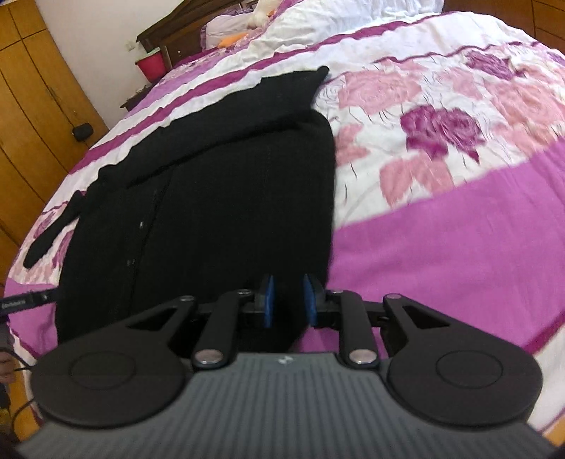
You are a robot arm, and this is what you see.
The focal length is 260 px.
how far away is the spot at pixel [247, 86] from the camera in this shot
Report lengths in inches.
About 18.7 inches.
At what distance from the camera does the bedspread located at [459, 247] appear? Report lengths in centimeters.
It's roughly 14.3 centimeters from the lens.
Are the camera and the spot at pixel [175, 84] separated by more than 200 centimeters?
No.
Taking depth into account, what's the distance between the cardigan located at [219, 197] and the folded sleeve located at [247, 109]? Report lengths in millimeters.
About 201 millimeters.
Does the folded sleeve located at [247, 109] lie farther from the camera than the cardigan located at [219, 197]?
Yes.
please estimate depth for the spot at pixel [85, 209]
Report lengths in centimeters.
Approximately 38.5 centimeters.
